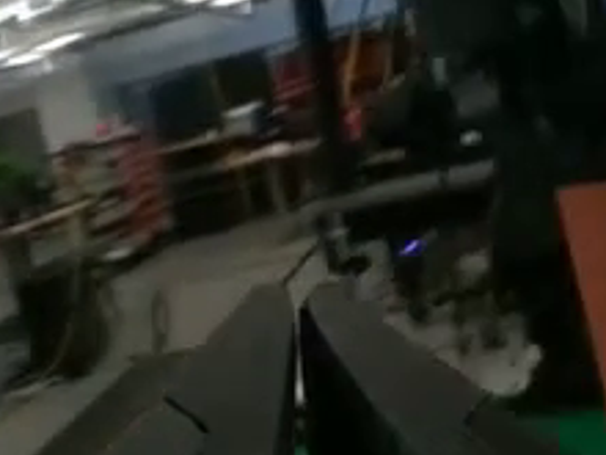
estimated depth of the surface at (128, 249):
16 ft
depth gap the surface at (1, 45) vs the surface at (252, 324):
16 ft
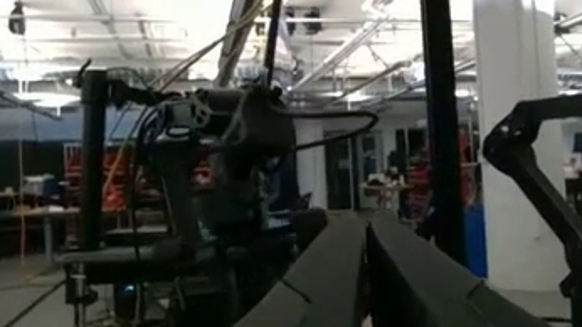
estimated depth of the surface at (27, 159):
16 ft
